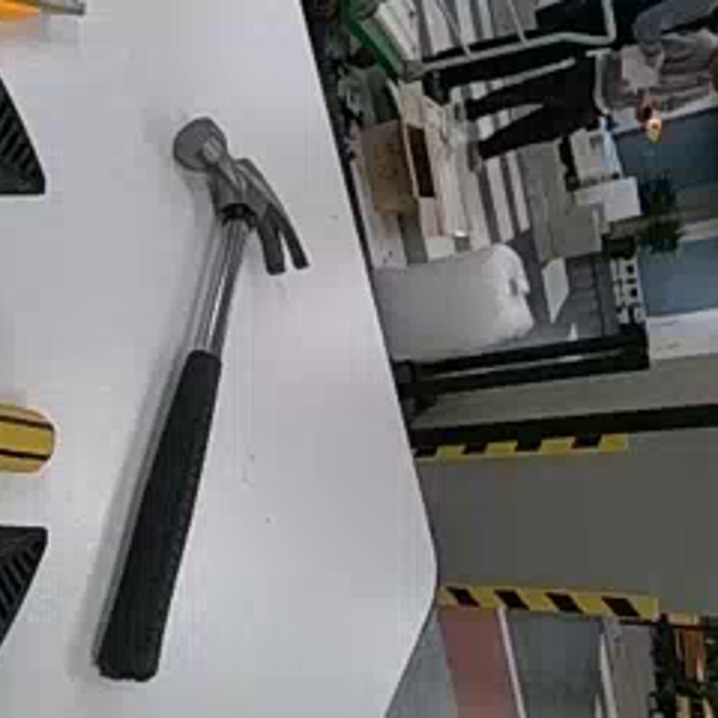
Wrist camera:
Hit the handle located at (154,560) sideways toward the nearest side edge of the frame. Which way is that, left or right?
Left.
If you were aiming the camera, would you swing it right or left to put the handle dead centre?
Left.
